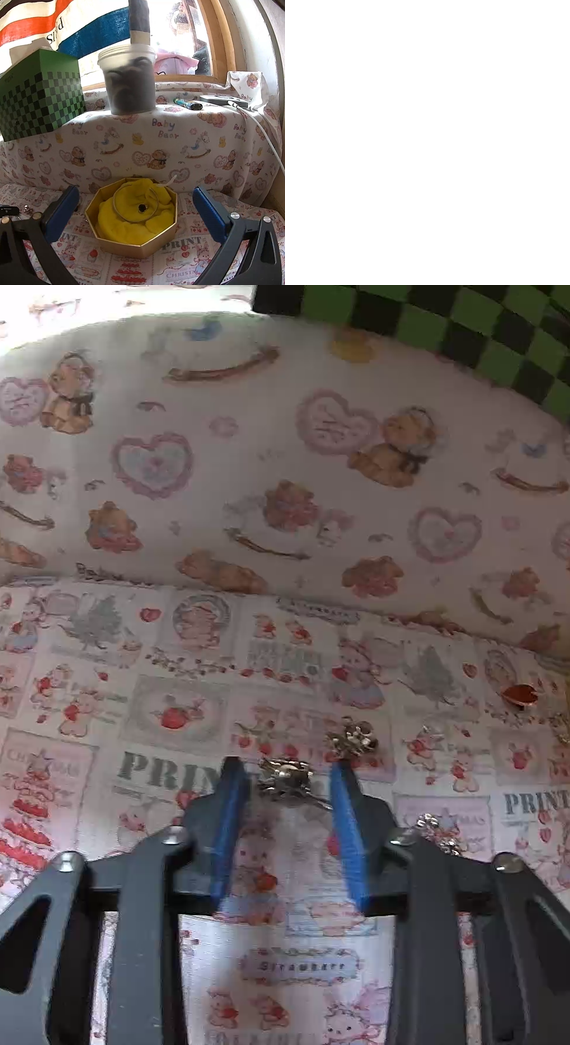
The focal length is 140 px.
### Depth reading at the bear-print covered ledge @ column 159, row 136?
approximately 18.2 cm

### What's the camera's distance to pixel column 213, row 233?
approximately 6.2 cm

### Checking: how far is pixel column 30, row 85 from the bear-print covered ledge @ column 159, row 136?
approximately 20.9 cm

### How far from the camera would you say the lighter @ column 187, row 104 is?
approximately 19.9 cm

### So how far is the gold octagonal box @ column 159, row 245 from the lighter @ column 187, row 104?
approximately 20.2 cm

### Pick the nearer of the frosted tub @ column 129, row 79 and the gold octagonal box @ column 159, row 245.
the gold octagonal box

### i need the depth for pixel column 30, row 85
approximately 13.3 cm

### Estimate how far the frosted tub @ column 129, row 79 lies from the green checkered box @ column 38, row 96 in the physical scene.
approximately 13.6 cm

